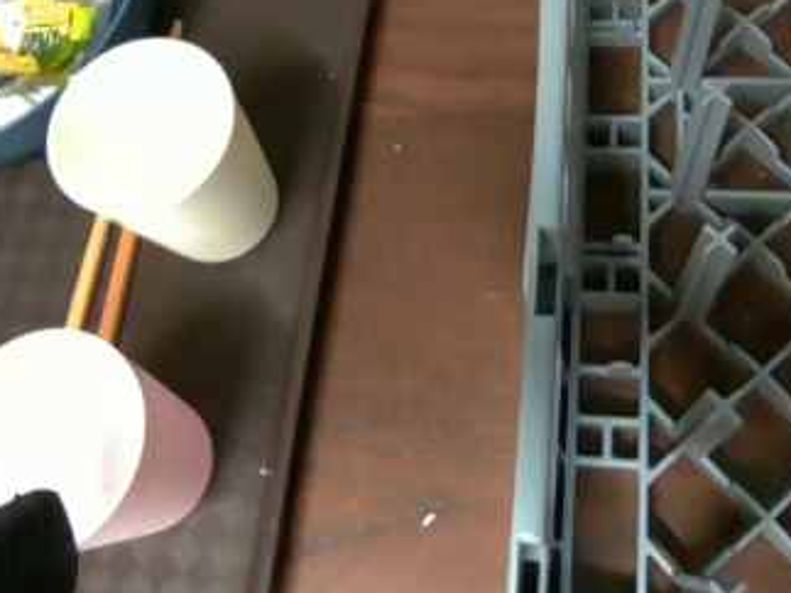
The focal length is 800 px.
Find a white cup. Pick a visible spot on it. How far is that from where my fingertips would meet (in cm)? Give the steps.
Where the fingertips would meet: at (446, 560), depth ≈ 9.5 cm
White cup: at (157, 165), depth ≈ 30.0 cm
Forward = object depth - fingertip depth = 30.0 - 9.5 = 20.5 cm
Right of the fingertips ≈ -10.9 cm
Down from the fingertips ≈ -7.4 cm
Distance = √(forward² + right² + down²) = √(20.5² + (-10.9)² + (-7.4)²) = 24.4 cm
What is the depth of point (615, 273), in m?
0.328
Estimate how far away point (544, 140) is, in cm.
26.0
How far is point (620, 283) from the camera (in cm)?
33.5
